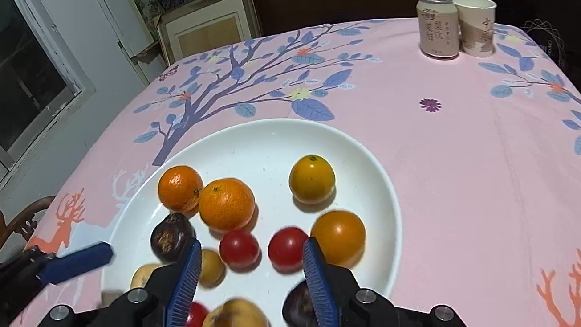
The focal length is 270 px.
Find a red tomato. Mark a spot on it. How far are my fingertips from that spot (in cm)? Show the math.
Where the fingertips would meet: pixel (256, 250), depth ≈ 12.9 cm
Red tomato: pixel (287, 248), depth ≈ 18.1 cm
Forward = object depth − fingertip depth = 18.1 − 12.9 = 5.2 cm
Right of the fingertips ≈ 2.2 cm
Down from the fingertips ≈ 1.3 cm
Distance = √(forward² + right² + down²) = √(5.2² + 2.2² + 1.3²) = 5.8 cm
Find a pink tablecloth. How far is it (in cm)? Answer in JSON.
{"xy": [474, 161], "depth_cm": 19.3}
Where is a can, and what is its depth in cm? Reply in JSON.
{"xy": [436, 25], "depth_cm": 27.6}
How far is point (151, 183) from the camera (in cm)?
28.7
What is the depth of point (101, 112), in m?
1.290
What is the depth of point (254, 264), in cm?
20.8
